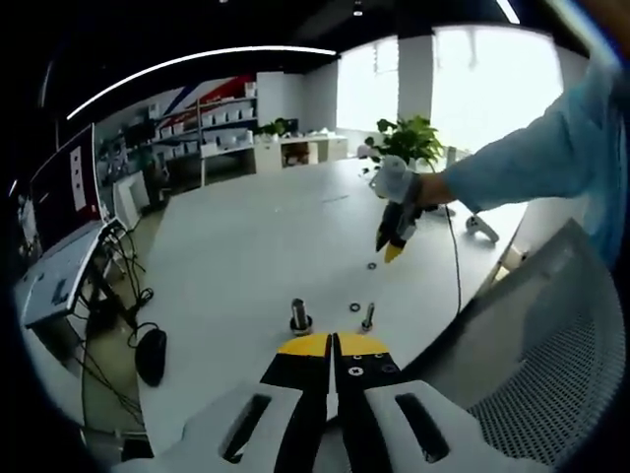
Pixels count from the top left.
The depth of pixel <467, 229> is 57.6 cm.
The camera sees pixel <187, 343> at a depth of 26.6 cm.
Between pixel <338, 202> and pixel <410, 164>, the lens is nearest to pixel <338, 202>.
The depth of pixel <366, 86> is 307.0 cm.
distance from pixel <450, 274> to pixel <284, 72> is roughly 589.1 cm
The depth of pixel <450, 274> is 41.7 cm.
